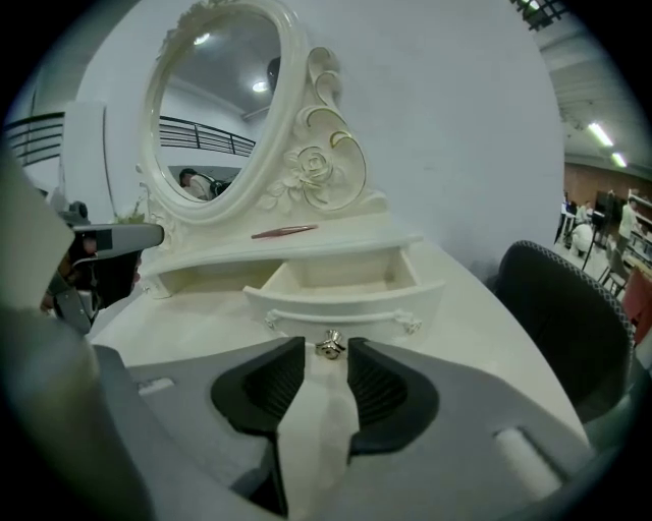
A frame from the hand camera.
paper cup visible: nope
real distance the point at (x=471, y=267) to the point at (x=228, y=290): 0.57 m
